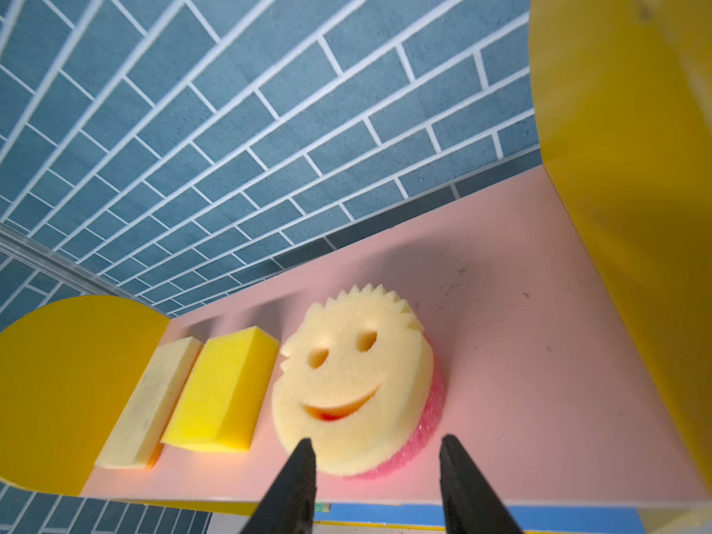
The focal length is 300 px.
Determine how far the end effector tips are from the smiley-face sponge. Use inches. Roughly is fine. Reply in plain English.
Distance is 3in.
